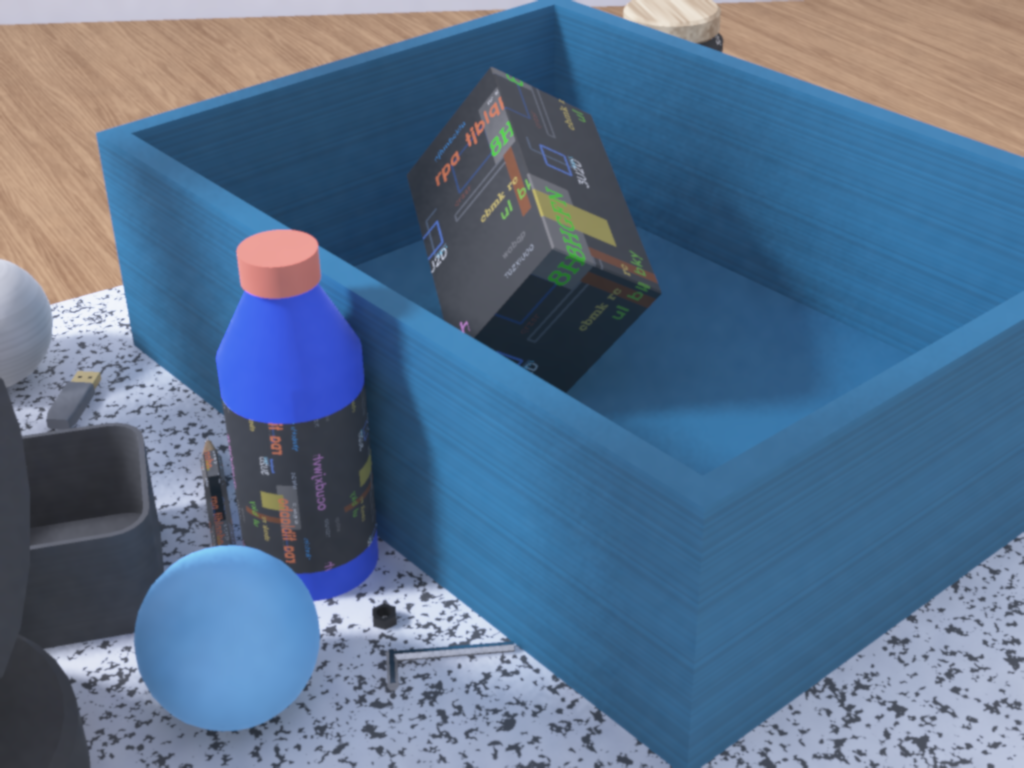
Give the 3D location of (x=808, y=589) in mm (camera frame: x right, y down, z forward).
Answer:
(106, 73, 533)

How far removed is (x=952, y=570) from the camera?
2.001 feet

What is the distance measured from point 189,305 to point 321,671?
21.5cm

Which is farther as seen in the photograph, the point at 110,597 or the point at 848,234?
the point at 848,234

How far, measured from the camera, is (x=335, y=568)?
0.607 m

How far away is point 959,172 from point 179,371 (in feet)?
1.282

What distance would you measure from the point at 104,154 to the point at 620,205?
251 millimetres

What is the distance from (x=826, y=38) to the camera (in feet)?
11.345

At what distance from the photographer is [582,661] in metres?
0.555

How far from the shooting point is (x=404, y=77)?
0.819 m

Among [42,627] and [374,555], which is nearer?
[42,627]

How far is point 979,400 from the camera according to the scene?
1.845 ft

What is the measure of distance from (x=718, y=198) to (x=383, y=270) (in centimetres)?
19.2

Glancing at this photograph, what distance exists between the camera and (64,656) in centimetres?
58.8

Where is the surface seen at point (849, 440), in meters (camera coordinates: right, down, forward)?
(0.115, 0.019, 0.509)

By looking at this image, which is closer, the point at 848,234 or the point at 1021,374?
the point at 1021,374

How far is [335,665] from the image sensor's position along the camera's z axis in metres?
0.581

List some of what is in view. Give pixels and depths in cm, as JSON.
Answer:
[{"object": "pencil", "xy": [216, 497], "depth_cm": 65.8}, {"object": "ball", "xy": [227, 638], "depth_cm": 51.4}]
